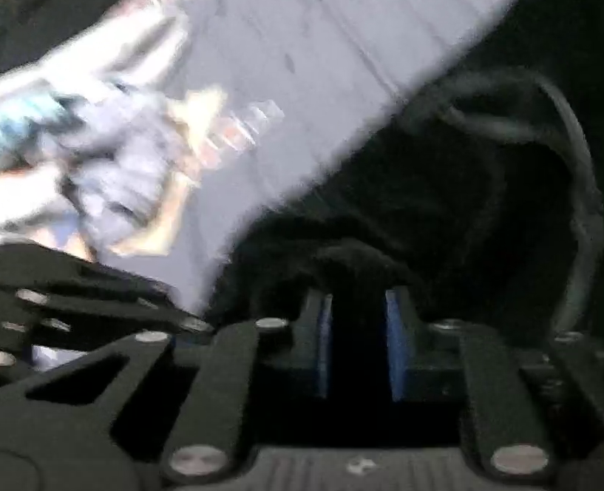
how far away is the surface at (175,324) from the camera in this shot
19.7 centimeters

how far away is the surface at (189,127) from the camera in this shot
47.6 centimeters

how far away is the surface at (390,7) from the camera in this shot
44.1 centimeters

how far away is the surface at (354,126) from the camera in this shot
36.2 centimeters

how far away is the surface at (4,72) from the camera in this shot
92.7 centimeters

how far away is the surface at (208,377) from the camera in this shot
8.2 centimeters

